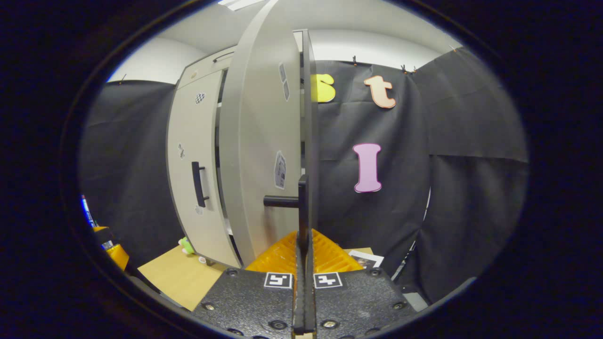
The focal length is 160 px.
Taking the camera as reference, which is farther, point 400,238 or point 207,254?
point 400,238

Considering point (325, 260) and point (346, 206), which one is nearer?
point (325, 260)

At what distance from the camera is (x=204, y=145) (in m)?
0.361

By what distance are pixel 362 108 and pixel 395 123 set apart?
0.228 metres

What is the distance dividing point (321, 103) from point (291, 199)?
2.851ft

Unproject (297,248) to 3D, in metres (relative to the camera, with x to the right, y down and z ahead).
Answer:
(-0.004, 0.067, 0.105)

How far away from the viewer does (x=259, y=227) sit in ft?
0.347

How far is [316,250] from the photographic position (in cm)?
10.0

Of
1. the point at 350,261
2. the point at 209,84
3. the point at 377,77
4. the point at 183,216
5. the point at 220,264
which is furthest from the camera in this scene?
the point at 377,77

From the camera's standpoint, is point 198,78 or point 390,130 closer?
point 198,78

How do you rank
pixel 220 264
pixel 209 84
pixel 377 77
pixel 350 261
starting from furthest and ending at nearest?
pixel 377 77
pixel 220 264
pixel 209 84
pixel 350 261

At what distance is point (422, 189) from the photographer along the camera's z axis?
30.69 inches

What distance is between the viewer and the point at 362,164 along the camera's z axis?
82.3 centimetres

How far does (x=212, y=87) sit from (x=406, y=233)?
56.06 inches

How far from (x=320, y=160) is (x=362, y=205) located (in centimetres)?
40.9

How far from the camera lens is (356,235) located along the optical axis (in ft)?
2.960

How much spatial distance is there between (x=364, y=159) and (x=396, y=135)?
0.930 feet

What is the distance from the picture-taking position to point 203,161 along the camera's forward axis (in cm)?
36.9

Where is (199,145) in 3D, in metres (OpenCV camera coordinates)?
(-0.302, -0.092, 0.363)

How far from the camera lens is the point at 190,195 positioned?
40.3 cm

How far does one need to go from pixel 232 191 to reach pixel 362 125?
0.884m

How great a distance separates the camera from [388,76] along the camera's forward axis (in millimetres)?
717

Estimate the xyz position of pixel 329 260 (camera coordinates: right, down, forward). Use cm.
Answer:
(1.8, 6.5, 8.3)
